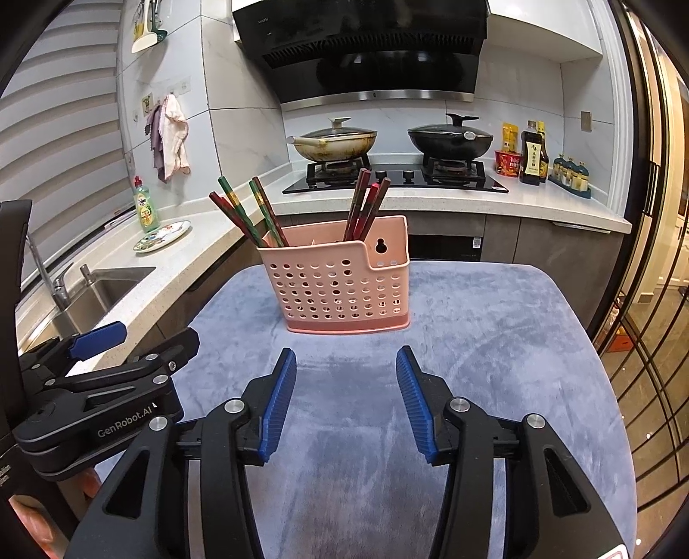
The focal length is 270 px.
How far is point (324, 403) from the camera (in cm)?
28.5
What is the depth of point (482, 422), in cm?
6.5
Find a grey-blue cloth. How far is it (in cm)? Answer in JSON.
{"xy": [348, 486], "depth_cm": 20.2}
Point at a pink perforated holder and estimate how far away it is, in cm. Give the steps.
Location: (331, 286)
Opposite edges: (272, 284), (408, 271)
Size in the image = √((408 - 272)² + (284 - 271)²) = 137 px
Actual size ≈ 17.7 cm
Distance from the camera = focal length · actual size / size in the image = 270 · 17.7 / 137 = 34.9 cm
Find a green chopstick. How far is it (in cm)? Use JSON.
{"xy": [235, 202], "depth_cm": 27.2}
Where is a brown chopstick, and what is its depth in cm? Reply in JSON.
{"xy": [362, 181], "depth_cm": 24.8}
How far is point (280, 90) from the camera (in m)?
0.942
